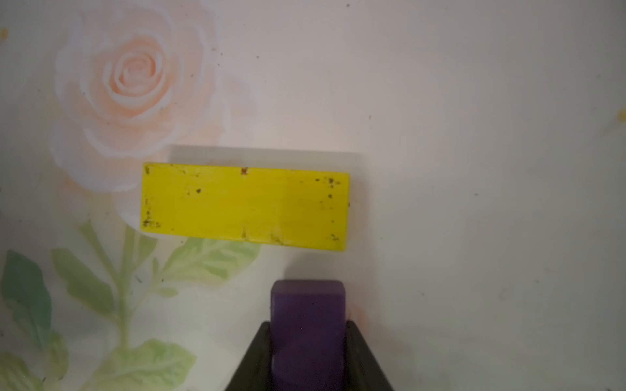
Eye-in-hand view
the purple block seen at column 307, row 324 depth (centimetres): 8.5
the yellow block seen at column 244, row 207 distance from lens (centimetres): 8.9
the yellow block seen at column 244, row 207 length estimate (centimetres): 8.8
